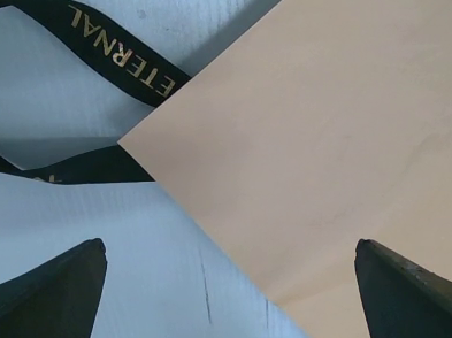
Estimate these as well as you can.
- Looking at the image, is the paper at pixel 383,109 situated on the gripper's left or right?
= right
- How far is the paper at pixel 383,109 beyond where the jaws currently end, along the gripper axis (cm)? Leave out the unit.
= 12.4
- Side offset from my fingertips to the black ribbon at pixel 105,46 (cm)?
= left 5.8
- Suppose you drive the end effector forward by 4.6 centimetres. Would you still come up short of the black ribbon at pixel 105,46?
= yes
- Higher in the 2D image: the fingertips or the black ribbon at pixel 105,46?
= the black ribbon at pixel 105,46
